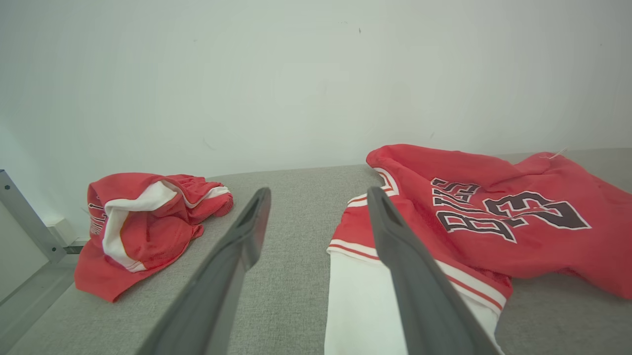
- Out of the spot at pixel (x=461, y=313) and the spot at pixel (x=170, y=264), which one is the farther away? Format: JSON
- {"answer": "spot at pixel (x=170, y=264)"}
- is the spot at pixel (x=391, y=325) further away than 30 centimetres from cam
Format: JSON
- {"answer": false}
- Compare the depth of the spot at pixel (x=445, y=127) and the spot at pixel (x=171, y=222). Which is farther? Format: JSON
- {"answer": "spot at pixel (x=445, y=127)"}
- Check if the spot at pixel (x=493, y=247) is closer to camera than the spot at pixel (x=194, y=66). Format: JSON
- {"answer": true}
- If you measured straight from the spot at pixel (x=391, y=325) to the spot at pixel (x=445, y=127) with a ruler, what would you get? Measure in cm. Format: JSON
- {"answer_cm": 54.8}
